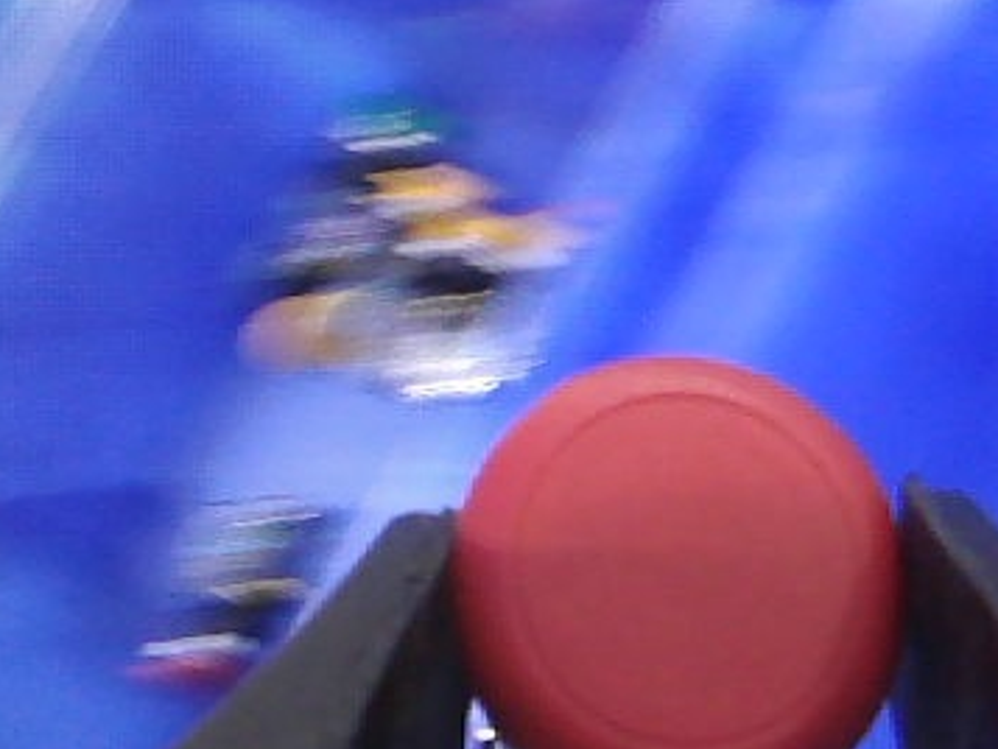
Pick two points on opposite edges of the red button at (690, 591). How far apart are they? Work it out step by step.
Real size ≈ 3.4 cm
Opposite edges: (457, 591), (898, 591)
Size in the image = 898 − 457 = 441 px
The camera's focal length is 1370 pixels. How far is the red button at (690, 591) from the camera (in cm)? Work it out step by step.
Distance = focal length × real size / size in the image = 1370 × 3.4 / 441 = 10.6 cm
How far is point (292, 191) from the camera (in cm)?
67.1
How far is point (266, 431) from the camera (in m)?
0.628
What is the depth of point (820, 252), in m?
0.260
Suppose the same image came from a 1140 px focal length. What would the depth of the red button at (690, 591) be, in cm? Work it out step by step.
Distance = focal length × real size / size in the image = 1140 × 3.4 / 441 = 8.8 cm
